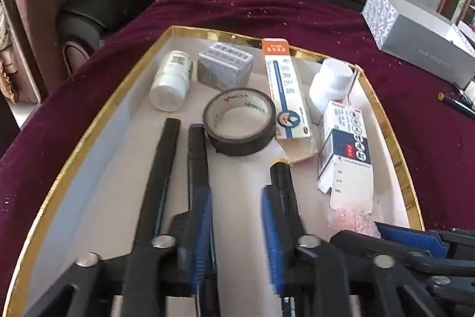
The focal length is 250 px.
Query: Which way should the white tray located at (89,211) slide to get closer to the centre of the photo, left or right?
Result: right
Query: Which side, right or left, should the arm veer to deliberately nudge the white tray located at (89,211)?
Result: left
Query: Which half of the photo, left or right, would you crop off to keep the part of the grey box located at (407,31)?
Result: left
